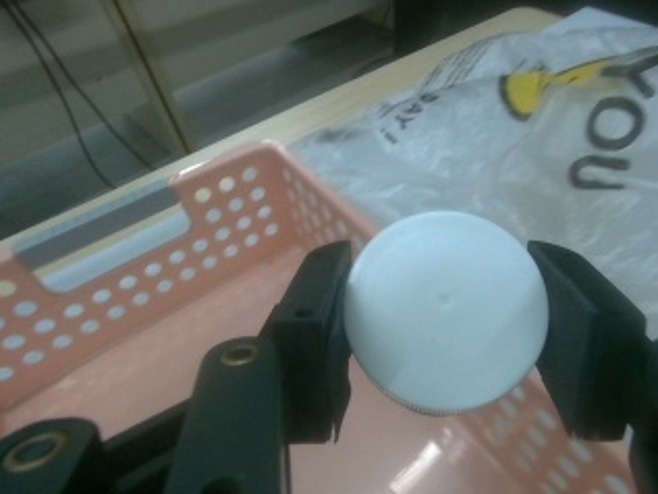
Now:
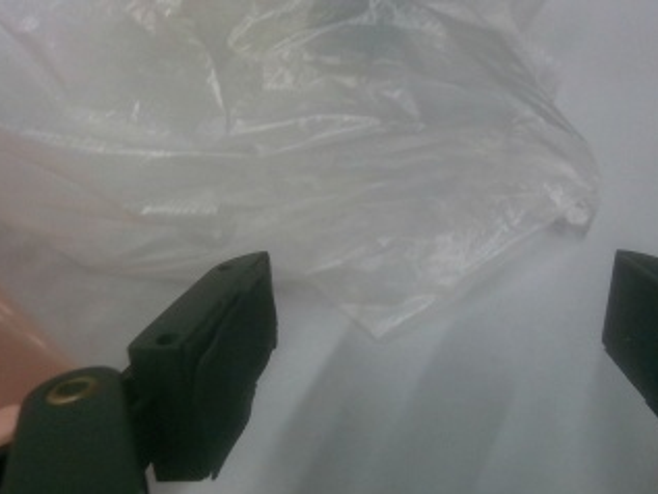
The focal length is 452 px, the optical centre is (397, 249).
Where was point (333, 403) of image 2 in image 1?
out of view
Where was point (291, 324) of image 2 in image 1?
out of view
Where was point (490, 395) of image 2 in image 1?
out of view
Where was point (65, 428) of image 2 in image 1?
on the gripper
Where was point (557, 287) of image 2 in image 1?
out of view
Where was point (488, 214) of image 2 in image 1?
out of view
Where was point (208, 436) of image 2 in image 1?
on the gripper
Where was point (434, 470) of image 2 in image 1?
out of view
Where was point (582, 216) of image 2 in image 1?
out of view
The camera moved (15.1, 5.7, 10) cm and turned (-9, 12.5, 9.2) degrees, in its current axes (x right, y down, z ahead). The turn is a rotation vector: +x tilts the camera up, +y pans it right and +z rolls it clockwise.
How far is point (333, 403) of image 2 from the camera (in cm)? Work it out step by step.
Match in image 1: out of view, so can't triangulate
Depth ≈ 12.6 cm
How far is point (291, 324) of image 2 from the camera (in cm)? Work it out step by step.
Match in image 1: out of view, so can't triangulate
Depth ≈ 13.8 cm
